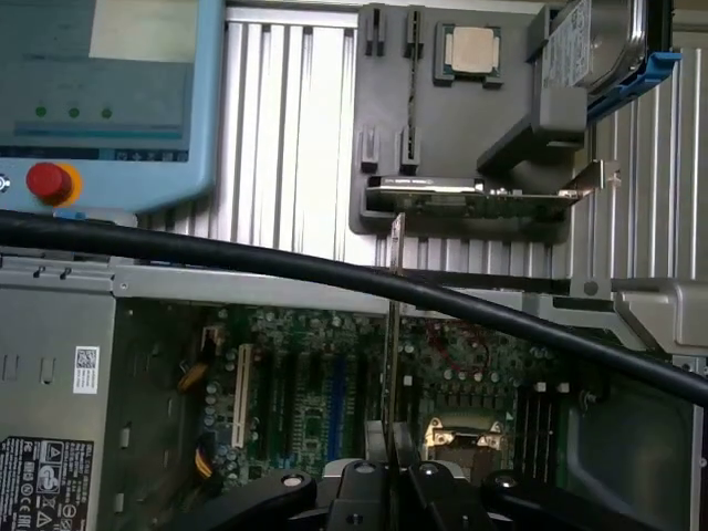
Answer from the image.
farther object (the spot at pixel <105, 448> | the grey tray located at <443, 133>) ... The grey tray located at <443, 133>
the processor located at <470, 50> vs the spot at pixel <663, 508> closest ... The spot at pixel <663, 508>
shallower of the spot at pixel <608, 71> and the spot at pixel <408, 346> ... The spot at pixel <608, 71>
more remote of the spot at pixel <97, 480> and the spot at pixel <638, 102> ... The spot at pixel <638, 102>
